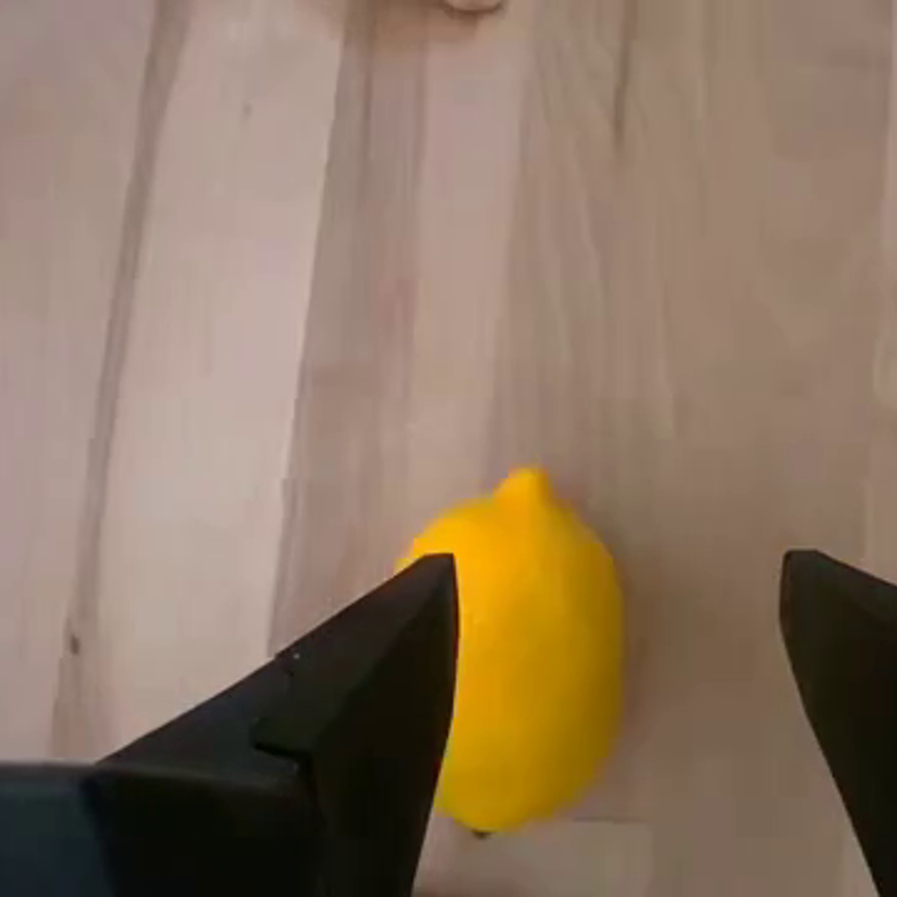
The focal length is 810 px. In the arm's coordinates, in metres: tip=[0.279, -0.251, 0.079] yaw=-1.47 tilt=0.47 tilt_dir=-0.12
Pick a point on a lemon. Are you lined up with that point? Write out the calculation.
Lemon: at (536, 718)
Where the gripper would land: (570, 582)
Gap right in the picture ≈ -0.007 m
Gap up in the picture ≈ -0.025 m
Picture right, in the arm's axes = (cos(yaw), sin(yaw)) = (cos(-1.47), sin(-1.47)) = (0.101, -0.995)
Picture up, in the arm's axes = (-sin(yaw), cos(yaw)) = (0.995, 0.101)
Move = gap right * picture right + gap up * picture up = -0.007 * (0.101, -0.995) + (-0.025) * (0.995, 0.101) = (-0.026, 0.004) m
Goal = tip + move = (0.279, -0.251) + (-0.026, 0.004) = (0.253, -0.247) m
Distance to move = sqrt((-0.026)^2 + 0.004^2) = 0.026 m
Lined up (within 0.02 m)? 0.026 >= 0.02, so no
